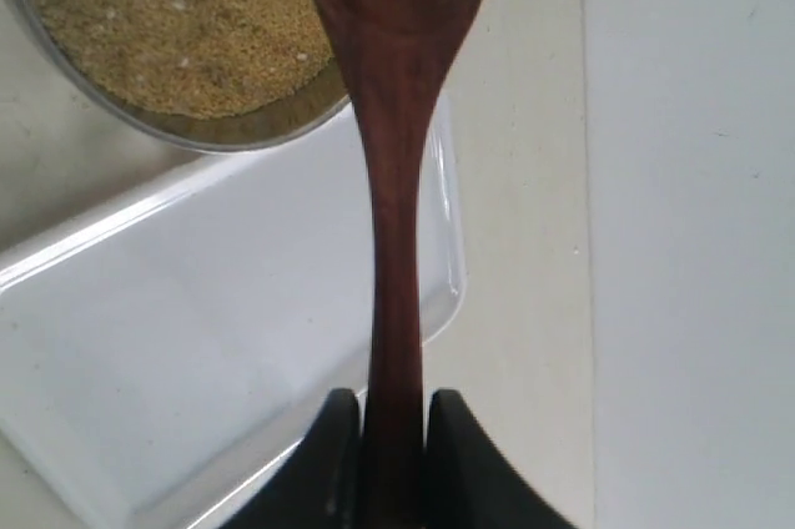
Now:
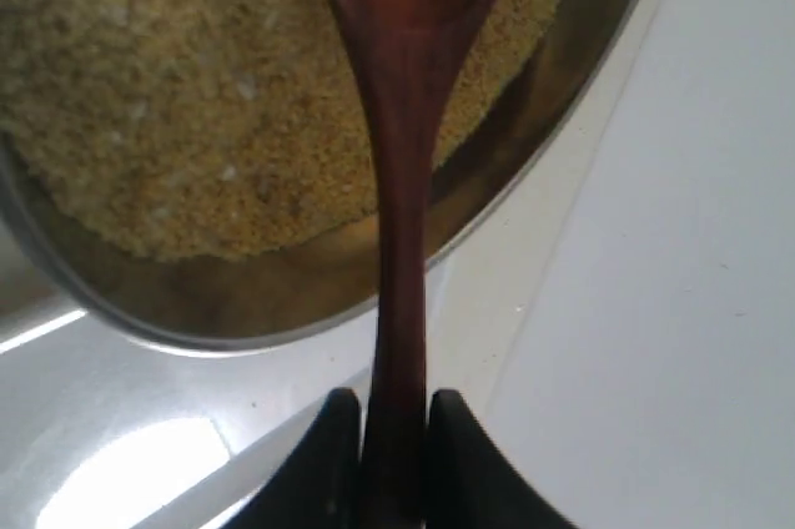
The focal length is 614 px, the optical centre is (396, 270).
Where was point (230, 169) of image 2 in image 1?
[184, 58]
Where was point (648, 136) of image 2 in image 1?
[617, 53]
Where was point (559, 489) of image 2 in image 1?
[689, 443]
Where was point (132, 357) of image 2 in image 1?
[198, 262]
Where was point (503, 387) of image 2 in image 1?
[602, 351]
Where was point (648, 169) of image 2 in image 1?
[628, 81]
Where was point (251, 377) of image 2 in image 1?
[303, 295]
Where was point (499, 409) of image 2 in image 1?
[608, 377]
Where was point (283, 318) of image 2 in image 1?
[233, 141]
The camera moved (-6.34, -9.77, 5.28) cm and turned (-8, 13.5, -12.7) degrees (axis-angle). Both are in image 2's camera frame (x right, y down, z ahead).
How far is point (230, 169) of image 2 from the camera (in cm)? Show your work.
Same point in image 1: (184, 58)
Lens distortion: small
Corrected for the turn = (184, 58) rotated by (8, -13.5, 12.7) degrees = (58, -144)
Shift in y = -144 - 169 = -313 px
Pixels from centre = -144 - 270 = -414 px
Depth = (focal length · move down - pixels from centre · move ahead) / shift = (614 · (-9.77) - (-414) · 5.28) / (-313) = (-5998.78 - (-2185.92)) / (-313) = -3812.86 / (-313) = 12.2 cm
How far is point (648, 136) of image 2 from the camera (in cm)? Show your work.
Same point in image 1: (617, 53)
Lens distortion: small
Corrected for the turn = (617, 53) rotated by (8, -13.5, 12.7) degrees = (522, 8)
Shift in y = 8 - 136 = -128 px
Pixels from centre = 8 - 270 = -262 px
Depth = (focal length · move down - pixels from centre · move ahead) / shift = (614 · (-9.77) - (-262) · 5.28) / (-128) = (-5998.78 - (-1383.36)) / (-128) = -4615.42 / (-128) = 36.1 cm
